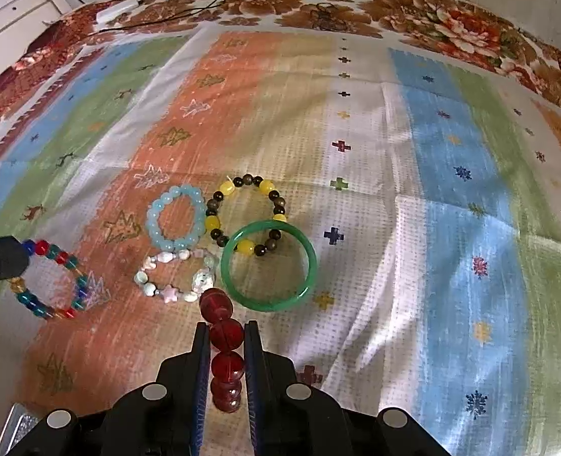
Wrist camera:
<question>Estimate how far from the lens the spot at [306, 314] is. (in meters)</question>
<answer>Roughly 0.217 m from the viewpoint.</answer>
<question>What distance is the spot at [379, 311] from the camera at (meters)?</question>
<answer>The camera is 0.216 m from the spot at [379, 311].</answer>
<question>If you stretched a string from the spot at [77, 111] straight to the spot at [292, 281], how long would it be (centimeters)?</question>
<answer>It comes to 43.9 cm.</answer>
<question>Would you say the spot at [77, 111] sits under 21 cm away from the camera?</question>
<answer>No</answer>
